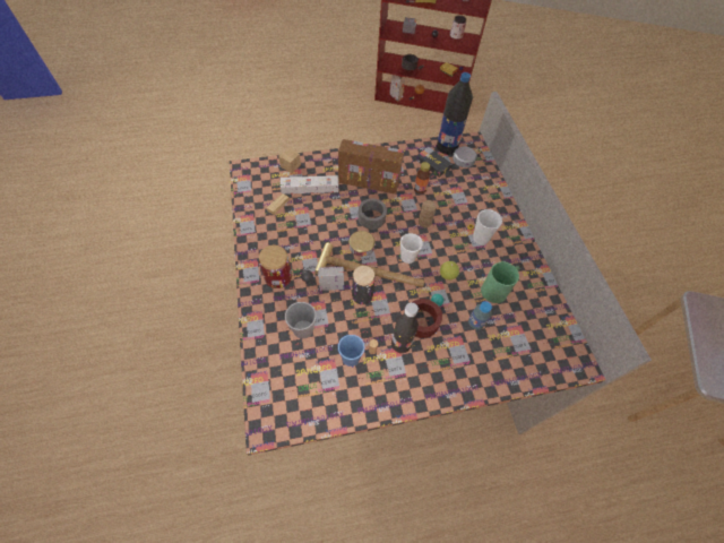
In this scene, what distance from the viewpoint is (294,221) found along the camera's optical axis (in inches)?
58.09

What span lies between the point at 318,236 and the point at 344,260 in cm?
14.4

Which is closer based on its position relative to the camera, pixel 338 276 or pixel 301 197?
pixel 338 276

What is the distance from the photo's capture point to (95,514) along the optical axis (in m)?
1.627

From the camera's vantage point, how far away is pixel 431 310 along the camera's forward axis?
1283mm

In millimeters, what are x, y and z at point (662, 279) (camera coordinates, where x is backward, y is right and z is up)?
(-2269, 1594, -45)

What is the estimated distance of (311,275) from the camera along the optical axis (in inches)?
52.22

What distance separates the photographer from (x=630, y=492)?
5.667ft

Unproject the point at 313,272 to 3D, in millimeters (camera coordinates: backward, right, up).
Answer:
(-1370, -154, -2)

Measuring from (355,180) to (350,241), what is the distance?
273mm

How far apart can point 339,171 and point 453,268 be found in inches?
21.14

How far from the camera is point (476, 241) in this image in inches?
56.89

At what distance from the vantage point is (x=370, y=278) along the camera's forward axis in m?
1.207

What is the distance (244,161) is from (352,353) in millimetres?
866

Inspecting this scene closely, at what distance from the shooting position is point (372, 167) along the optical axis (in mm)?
1471

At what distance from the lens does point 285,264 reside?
1257 mm

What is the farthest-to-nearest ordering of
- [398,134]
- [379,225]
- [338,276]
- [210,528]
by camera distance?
[398,134] → [210,528] → [379,225] → [338,276]

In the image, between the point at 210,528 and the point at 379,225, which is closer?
the point at 379,225

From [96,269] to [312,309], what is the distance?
61.81 inches

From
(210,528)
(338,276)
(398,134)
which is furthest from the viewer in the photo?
(398,134)

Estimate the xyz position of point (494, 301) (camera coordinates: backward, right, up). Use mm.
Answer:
(-1323, 411, -93)

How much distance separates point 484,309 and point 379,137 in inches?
73.48

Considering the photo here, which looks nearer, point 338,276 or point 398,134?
point 338,276
